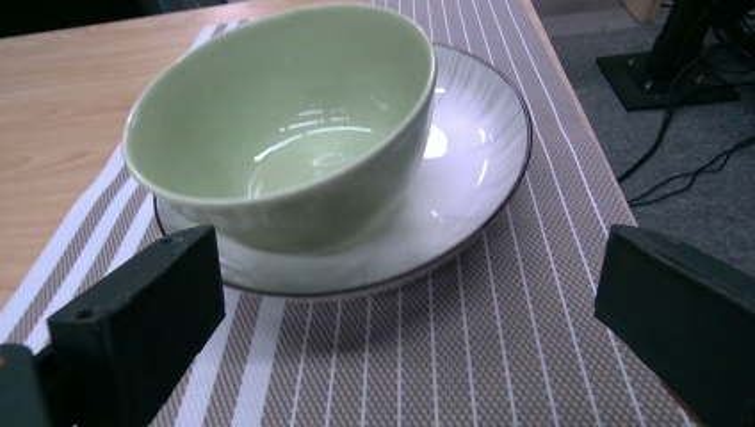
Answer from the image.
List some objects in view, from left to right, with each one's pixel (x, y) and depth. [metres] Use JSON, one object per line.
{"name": "green bowl", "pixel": [303, 128], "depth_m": 0.212}
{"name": "white plate", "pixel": [478, 150], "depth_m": 0.198}
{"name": "striped placemat", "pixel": [506, 331], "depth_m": 0.146}
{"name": "black metal stand", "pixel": [627, 77], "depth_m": 1.260}

